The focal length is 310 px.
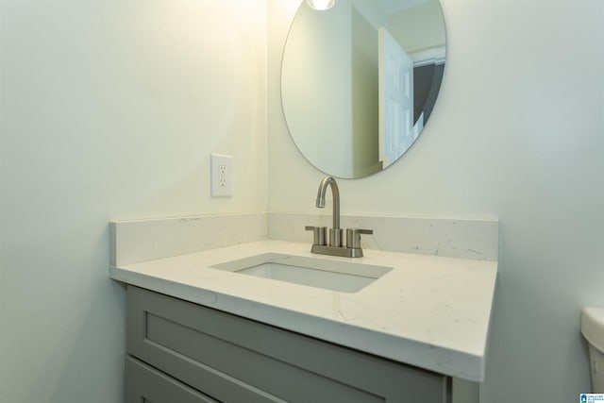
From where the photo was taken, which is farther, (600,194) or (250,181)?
(250,181)

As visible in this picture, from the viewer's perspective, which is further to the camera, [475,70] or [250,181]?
[250,181]

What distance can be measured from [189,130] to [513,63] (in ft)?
2.89

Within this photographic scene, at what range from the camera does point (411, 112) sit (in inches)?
35.6

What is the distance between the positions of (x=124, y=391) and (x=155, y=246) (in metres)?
0.34

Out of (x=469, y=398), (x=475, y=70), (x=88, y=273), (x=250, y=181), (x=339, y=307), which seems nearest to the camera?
(x=339, y=307)

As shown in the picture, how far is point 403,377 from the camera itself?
1.23ft

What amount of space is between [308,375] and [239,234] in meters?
0.64

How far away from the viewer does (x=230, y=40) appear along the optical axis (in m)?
1.02

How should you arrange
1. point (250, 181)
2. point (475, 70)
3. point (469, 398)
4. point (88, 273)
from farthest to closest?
1. point (250, 181)
2. point (475, 70)
3. point (88, 273)
4. point (469, 398)

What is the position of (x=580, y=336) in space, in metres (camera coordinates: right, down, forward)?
(0.66, 0.32, 0.73)

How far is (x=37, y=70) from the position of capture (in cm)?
60

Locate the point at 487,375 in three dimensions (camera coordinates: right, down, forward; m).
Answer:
(0.49, 0.46, 0.82)

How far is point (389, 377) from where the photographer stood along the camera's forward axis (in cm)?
38

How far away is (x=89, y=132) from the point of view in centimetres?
68

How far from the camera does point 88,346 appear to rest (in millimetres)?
686

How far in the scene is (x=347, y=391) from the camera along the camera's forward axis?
1.37 ft

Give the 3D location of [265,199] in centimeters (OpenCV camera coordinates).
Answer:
(-14, -1, 118)

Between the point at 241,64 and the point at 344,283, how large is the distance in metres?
0.80

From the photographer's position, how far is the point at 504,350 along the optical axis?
0.81m

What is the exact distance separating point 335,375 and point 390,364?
0.08m

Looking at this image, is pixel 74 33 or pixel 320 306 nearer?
pixel 320 306

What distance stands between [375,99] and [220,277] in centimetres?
71
